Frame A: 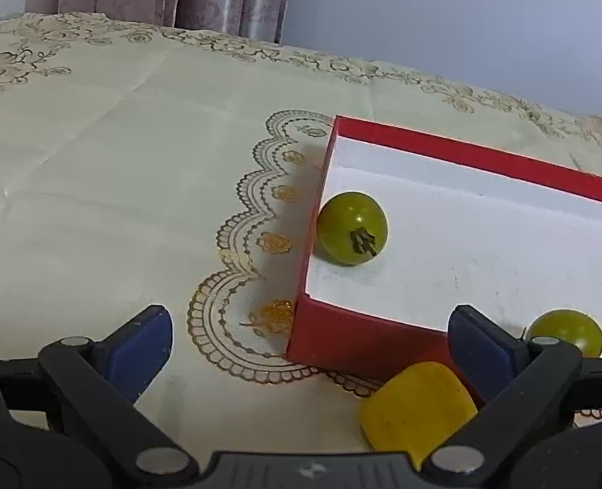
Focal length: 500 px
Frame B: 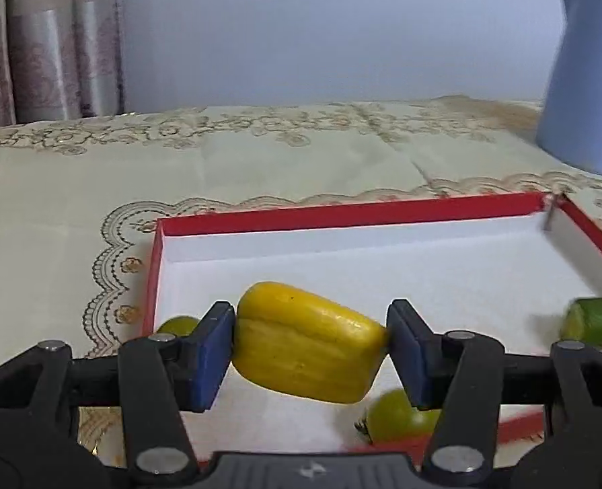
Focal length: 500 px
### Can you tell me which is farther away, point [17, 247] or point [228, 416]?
Point [17, 247].

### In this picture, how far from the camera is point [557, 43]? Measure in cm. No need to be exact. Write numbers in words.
One hundred one centimetres.

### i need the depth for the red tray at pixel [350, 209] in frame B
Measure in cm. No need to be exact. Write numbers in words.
Thirty-five centimetres.

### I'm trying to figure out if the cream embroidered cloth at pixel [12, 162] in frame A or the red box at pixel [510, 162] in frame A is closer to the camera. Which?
The cream embroidered cloth.

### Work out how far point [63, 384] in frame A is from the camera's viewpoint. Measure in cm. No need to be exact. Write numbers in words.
Eight centimetres.

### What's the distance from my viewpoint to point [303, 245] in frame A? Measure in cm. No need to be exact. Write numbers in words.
Twenty-six centimetres.

